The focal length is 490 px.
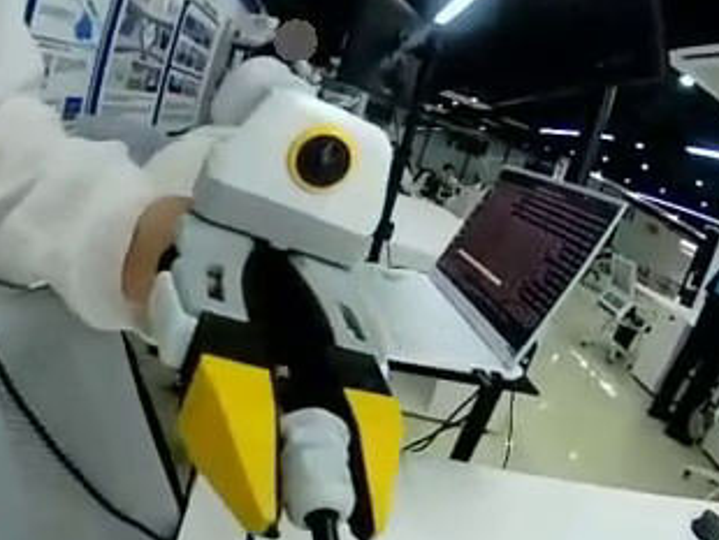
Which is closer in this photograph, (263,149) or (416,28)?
(263,149)

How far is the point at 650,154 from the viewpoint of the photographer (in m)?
5.072

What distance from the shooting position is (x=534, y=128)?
15.365 feet

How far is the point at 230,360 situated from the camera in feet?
0.446

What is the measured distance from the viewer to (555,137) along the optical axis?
4.835 m

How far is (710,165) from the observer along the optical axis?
4762 mm

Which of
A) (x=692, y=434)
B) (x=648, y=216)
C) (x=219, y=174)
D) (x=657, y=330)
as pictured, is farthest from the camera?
(x=648, y=216)

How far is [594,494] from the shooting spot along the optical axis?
61.3 cm

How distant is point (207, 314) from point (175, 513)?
13.10 inches

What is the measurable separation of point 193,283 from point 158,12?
3.086 m

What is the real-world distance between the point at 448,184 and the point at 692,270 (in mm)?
3081

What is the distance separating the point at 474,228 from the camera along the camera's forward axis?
801mm

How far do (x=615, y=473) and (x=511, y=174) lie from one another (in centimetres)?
215.1

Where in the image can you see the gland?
(316,464)

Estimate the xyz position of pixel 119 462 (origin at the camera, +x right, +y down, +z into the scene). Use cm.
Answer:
(-18.6, 14.1, 32.2)

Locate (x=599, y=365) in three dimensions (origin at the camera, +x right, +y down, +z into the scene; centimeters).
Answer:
(214.2, 76.3, 391.8)

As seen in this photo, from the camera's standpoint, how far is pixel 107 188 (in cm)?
25.2

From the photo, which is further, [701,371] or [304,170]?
[701,371]
